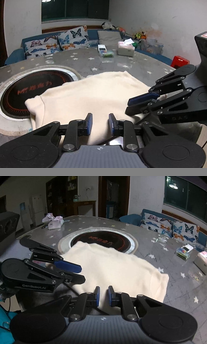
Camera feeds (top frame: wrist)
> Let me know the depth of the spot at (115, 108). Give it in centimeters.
Roughly 18.5 cm.
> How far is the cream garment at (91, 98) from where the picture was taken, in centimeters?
Approximately 19.8 cm.
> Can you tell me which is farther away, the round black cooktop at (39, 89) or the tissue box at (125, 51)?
The tissue box is farther.
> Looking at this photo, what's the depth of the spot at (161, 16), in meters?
Maybe 1.679 m.
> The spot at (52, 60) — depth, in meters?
About 0.451 m.
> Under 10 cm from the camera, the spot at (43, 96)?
No.
